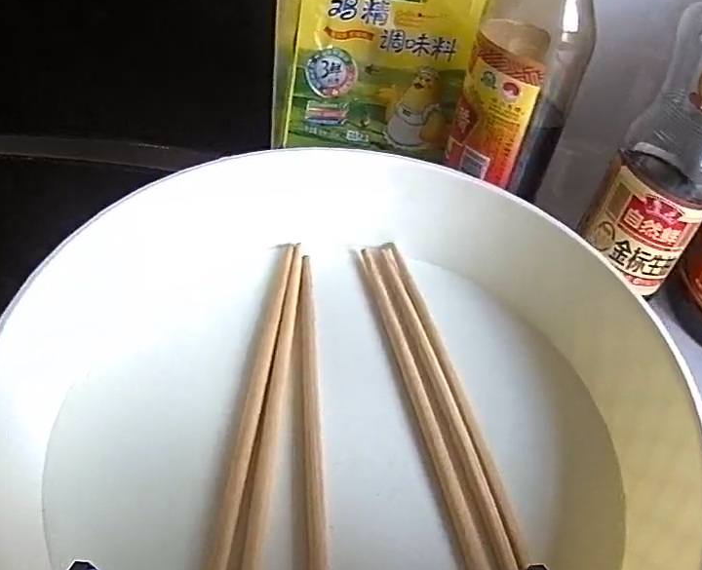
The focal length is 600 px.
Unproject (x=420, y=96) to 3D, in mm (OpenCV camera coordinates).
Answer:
(49, -133, 404)

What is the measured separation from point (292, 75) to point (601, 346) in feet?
0.90

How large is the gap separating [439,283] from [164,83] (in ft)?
0.74

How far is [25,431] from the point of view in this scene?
21.1 centimetres

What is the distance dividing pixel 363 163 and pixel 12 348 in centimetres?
19.0

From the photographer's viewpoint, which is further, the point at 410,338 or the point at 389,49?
the point at 389,49

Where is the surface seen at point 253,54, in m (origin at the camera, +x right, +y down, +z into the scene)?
(-0.058, -0.148, 0.356)

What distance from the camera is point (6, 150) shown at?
0.42 meters

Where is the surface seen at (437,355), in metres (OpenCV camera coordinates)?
(0.041, 0.033, 0.284)

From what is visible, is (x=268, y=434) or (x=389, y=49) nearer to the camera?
(x=268, y=434)

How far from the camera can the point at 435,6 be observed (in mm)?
380

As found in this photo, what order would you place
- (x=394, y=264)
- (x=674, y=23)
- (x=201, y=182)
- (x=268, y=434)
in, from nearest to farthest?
1. (x=268, y=434)
2. (x=201, y=182)
3. (x=394, y=264)
4. (x=674, y=23)

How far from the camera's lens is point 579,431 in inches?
10.70

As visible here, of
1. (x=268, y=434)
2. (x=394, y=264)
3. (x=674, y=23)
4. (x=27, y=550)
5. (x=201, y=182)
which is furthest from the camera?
(x=674, y=23)

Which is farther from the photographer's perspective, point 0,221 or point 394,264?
point 0,221

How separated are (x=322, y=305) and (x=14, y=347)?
0.15 meters

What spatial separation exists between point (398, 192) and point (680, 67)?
0.17 m

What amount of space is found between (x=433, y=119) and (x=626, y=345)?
215 millimetres

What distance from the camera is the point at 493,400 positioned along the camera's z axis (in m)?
0.28

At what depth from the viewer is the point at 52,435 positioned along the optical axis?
9.12 inches

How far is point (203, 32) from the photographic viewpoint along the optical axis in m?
0.35

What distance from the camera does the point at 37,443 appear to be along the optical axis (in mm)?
220

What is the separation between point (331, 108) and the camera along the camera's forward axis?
41.7 centimetres
